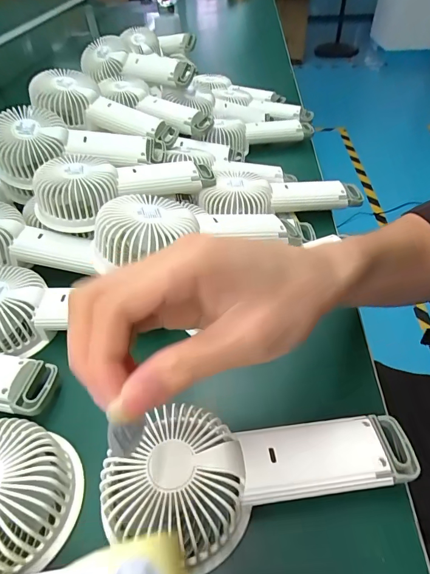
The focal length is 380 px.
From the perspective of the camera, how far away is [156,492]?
199 millimetres

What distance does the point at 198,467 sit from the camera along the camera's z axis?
20.8 cm

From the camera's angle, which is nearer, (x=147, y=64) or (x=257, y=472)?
(x=257, y=472)

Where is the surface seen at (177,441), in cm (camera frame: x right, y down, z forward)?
(-2.2, 8.9, 21.8)

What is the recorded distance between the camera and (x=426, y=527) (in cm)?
27.5

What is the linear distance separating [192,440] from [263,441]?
0.043 meters

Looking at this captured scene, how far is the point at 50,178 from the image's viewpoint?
1.189 ft

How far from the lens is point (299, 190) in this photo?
1.375 ft

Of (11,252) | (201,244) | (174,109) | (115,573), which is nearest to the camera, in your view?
(115,573)

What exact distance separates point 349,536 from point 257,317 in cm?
15.3

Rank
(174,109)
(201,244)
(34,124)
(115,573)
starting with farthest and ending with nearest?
(174,109) → (34,124) → (201,244) → (115,573)

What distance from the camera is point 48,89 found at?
0.445 metres

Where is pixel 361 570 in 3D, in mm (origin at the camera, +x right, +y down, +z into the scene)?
(82, 158, 211)

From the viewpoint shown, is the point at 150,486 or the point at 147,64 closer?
the point at 150,486

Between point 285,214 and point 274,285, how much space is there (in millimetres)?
280

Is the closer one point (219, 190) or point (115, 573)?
point (115, 573)

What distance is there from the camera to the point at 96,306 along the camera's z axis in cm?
16.3

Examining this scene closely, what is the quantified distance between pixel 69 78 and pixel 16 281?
281 millimetres

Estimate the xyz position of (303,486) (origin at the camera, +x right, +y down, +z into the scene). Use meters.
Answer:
(0.050, 0.112, 0.212)

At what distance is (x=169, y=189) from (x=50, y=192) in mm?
116

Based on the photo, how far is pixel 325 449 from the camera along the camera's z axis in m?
0.222

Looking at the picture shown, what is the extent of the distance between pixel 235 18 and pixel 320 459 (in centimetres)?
165.5

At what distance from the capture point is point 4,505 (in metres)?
0.201
